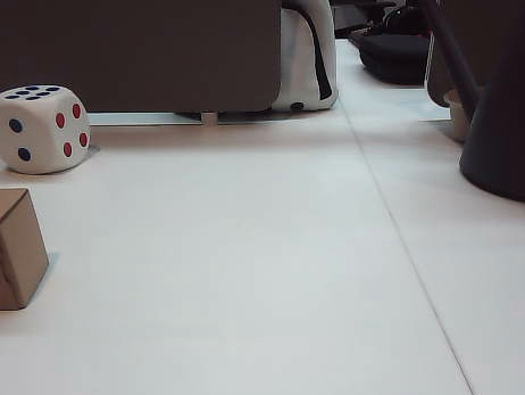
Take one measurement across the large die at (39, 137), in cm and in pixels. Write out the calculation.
Real size ~ 10.0 cm
Opposite edges: (39, 85), (39, 174)
Size in pixels = 174 - 85 = 89 px
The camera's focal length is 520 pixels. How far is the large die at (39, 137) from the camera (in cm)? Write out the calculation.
Depth = focal length * real size / size in pixels = 520 * 10.0 / 89 = 58.4 cm
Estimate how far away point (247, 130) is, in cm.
71.4
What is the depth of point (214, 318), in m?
0.357
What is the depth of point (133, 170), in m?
0.593
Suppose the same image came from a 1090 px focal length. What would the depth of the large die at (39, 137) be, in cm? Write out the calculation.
Depth = focal length * real size / size in pixels = 1090 * 10.0 / 89 = 122.5 cm
